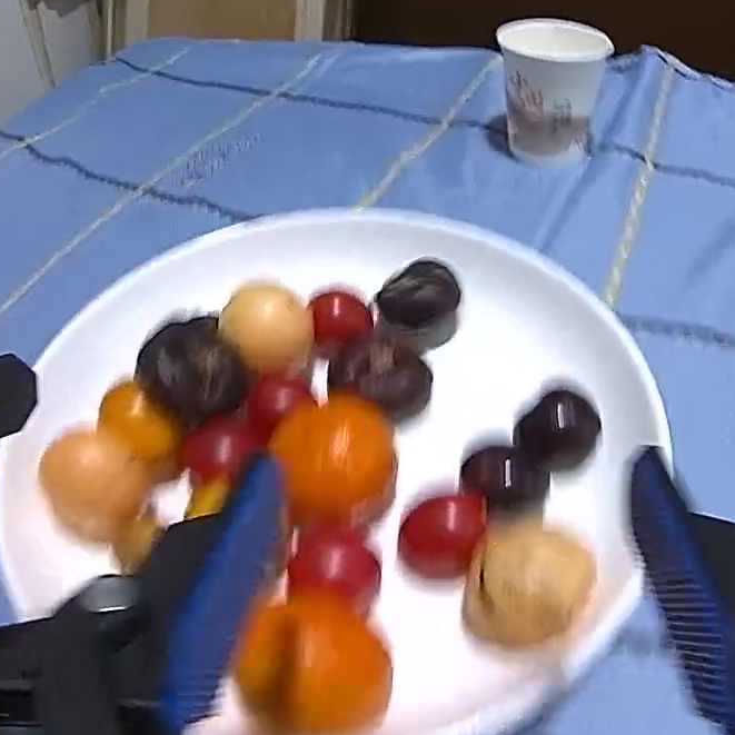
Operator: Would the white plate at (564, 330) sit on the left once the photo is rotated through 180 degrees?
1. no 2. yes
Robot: 2.
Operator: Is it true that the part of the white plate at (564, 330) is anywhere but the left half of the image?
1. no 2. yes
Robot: 2.
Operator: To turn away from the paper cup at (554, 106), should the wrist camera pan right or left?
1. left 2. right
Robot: 1.
